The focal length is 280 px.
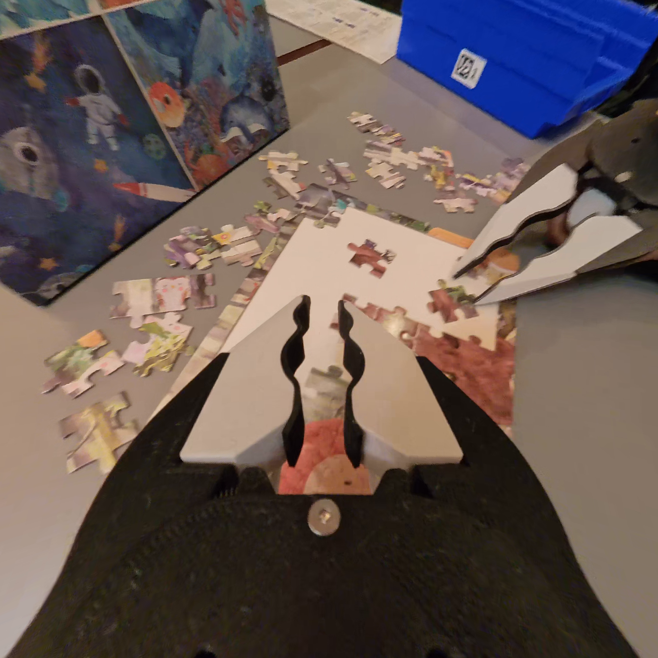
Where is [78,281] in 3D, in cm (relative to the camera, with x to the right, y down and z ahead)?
(-18.0, -3.4, 19.9)

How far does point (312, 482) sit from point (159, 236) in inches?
8.66

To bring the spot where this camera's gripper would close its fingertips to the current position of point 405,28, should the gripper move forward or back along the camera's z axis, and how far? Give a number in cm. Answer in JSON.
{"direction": "forward", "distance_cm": 26.4}

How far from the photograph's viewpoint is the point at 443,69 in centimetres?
41.0

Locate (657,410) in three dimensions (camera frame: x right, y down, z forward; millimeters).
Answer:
(248, 61, 208)

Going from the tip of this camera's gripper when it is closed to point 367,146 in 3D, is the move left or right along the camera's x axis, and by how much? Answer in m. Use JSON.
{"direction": "right", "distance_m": 0.045}

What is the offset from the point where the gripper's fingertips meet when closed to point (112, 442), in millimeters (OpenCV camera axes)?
(-122, 79, 4)

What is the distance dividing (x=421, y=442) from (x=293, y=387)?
38 millimetres

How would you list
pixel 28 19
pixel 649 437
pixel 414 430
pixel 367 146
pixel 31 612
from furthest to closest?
pixel 367 146 > pixel 649 437 > pixel 28 19 > pixel 31 612 > pixel 414 430

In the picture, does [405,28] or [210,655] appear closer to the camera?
[210,655]

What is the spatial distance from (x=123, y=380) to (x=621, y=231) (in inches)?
13.03

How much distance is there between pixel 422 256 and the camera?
25.3 cm

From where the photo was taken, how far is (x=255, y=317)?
204 mm

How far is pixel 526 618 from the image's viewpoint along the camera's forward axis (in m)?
0.04

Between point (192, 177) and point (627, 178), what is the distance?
0.32 meters

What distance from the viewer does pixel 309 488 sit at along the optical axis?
0.16 meters

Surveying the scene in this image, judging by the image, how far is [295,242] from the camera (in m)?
0.24

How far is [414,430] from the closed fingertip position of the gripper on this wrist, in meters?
0.09

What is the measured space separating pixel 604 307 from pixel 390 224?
208 millimetres

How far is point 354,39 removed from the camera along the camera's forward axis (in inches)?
18.26

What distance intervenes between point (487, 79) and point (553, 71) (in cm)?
8.1

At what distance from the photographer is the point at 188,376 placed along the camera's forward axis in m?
0.18

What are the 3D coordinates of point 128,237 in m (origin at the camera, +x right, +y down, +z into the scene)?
(-0.156, -0.071, 0.215)

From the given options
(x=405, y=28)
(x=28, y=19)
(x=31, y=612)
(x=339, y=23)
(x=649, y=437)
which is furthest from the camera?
(x=339, y=23)

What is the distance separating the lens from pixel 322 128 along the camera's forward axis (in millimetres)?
330

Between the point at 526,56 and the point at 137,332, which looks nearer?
the point at 137,332
